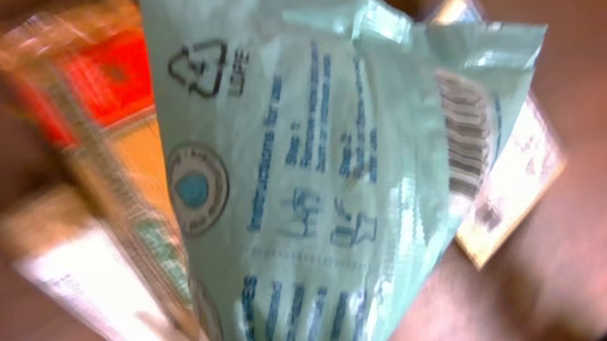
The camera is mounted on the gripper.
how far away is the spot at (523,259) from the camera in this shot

Roughly 39.8cm.

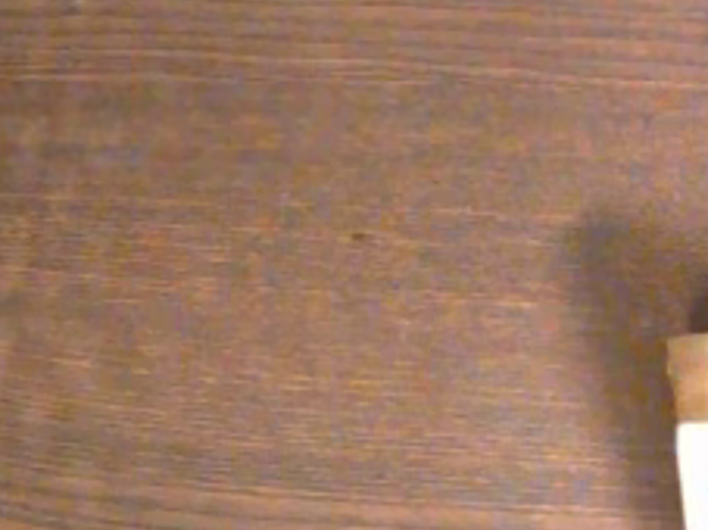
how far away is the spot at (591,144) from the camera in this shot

Roughly 36.4cm.

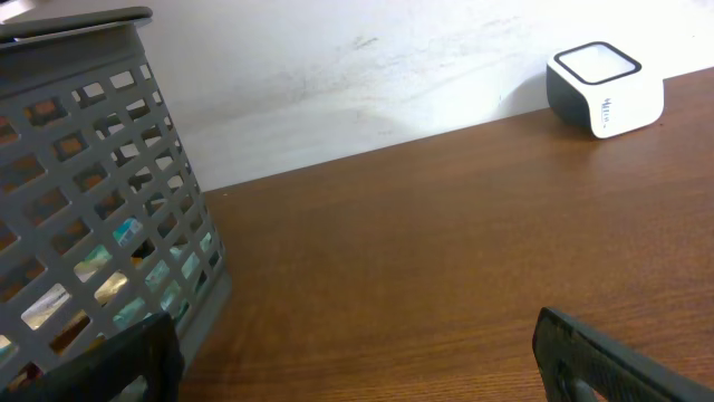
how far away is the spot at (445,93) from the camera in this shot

Roughly 57.5cm.

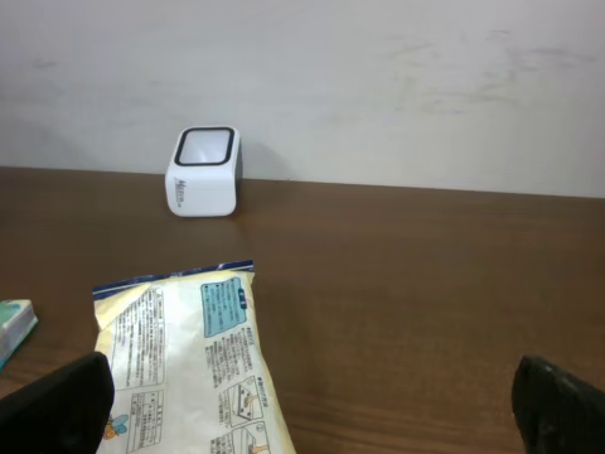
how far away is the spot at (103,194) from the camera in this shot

Roughly 62.3cm.

